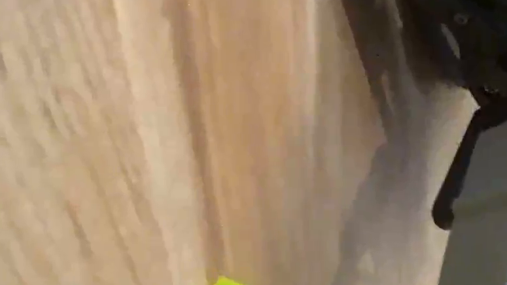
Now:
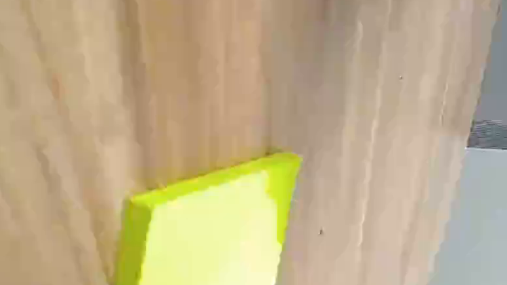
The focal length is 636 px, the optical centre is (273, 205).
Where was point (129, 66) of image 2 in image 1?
[213, 268]
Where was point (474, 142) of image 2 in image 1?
out of view
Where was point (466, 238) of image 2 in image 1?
out of view
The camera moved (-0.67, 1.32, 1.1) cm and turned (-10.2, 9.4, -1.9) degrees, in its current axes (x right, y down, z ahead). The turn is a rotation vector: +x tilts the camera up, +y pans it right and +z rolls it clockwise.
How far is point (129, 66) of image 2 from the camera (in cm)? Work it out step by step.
Same point in image 1: (213, 268)
Lens distortion: small
Corrected for the turn = (213, 268) rotated by (10.2, -9.4, 1.9) degrees = (105, 151)
Parallax in y = 151 - 66 = 85 px
Pixels from centre = 151 - 205 = -54 px
Depth = (focal length × move down - pixels from centre × move ahead) / parallax = (636 × 1.32 - (-54) × 1.1) / 85 = (839.52 - (-59.4)) / 85 = 898.92 / 85 = 10.6 cm
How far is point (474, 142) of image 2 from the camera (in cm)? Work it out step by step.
Same point in image 1: out of view, so can't triangulate
Estimated depth ≈ 121.3 cm
